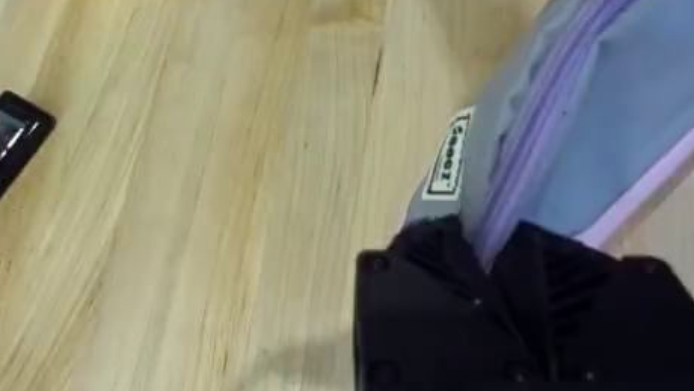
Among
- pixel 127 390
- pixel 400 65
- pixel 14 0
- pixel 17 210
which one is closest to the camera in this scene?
pixel 127 390

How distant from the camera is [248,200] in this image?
302 millimetres

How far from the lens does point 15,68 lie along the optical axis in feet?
1.213

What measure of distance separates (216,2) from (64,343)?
0.730 feet

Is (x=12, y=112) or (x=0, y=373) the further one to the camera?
(x=12, y=112)

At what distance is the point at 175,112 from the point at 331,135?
10.0 centimetres

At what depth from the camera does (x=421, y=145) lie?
0.291 meters

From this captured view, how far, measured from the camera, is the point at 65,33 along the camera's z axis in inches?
14.61

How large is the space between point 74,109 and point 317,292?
202mm

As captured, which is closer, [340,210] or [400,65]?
[340,210]

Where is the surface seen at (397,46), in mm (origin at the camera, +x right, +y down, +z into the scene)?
(29, -86, 314)

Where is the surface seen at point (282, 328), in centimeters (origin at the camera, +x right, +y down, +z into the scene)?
(-3.2, 6.6, 27.5)

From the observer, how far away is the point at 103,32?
0.365 m

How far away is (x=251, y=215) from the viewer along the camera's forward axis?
0.299 meters

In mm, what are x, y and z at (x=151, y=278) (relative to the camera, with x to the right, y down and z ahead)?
(-106, 45, 298)

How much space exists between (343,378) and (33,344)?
0.173m

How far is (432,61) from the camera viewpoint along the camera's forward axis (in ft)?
1.007

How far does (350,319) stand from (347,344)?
12mm

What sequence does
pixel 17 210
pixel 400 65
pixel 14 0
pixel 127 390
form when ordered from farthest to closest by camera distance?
pixel 14 0 → pixel 17 210 → pixel 400 65 → pixel 127 390

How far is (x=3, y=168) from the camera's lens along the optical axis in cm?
33.2

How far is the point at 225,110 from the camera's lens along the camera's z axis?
1.064 feet

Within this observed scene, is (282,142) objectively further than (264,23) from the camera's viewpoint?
No

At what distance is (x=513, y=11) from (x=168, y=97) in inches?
8.25
